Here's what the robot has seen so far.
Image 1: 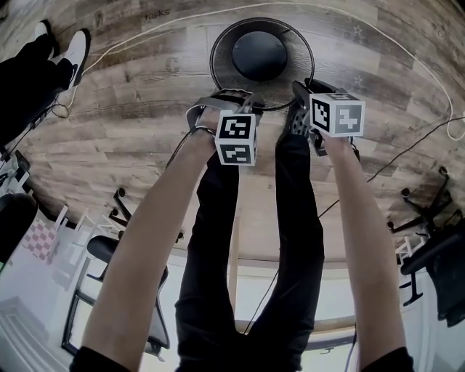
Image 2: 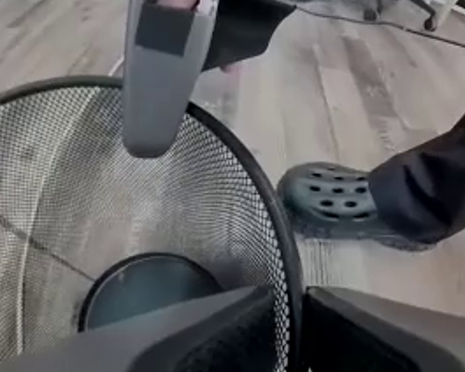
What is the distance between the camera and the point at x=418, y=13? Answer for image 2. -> About 969 millimetres.
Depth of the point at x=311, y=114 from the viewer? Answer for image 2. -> The depth is 519 millimetres.
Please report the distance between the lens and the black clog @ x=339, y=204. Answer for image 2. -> Around 329 millimetres.
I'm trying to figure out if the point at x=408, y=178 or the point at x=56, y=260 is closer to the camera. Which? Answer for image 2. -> That would be the point at x=408, y=178.
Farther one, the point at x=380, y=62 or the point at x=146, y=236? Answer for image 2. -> the point at x=380, y=62
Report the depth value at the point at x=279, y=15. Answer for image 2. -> About 139 millimetres from the camera.
